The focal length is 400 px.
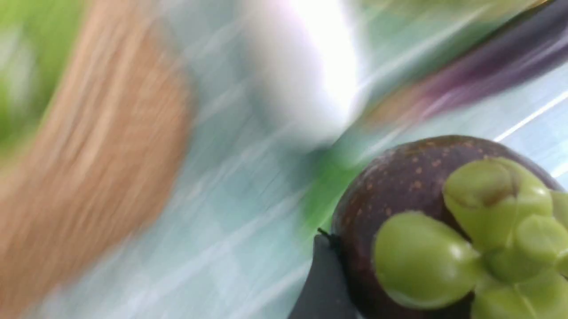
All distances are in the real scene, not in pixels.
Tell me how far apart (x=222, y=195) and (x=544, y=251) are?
0.698 ft

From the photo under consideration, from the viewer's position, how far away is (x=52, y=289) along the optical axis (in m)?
0.238

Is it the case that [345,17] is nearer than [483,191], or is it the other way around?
[483,191]

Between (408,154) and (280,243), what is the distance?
16.9 cm

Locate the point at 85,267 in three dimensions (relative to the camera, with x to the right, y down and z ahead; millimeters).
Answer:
(-122, 63, 245)

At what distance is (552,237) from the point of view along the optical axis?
72 millimetres

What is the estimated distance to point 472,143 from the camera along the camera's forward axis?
0.100 metres

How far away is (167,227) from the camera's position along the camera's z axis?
258 mm

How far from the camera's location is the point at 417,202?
0.091 meters

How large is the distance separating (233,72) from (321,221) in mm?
122

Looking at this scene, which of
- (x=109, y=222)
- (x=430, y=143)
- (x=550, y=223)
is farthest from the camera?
(x=109, y=222)

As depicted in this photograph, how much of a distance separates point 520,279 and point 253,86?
0.759 feet

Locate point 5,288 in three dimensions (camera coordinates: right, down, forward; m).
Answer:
(-0.132, 0.058, 0.187)

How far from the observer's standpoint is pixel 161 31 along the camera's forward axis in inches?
11.34

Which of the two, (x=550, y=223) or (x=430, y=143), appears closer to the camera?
(x=550, y=223)

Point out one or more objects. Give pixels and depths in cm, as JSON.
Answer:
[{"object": "mangosteen", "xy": [400, 191], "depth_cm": 9.5}]

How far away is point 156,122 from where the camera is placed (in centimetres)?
24.0

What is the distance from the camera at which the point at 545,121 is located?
287 millimetres
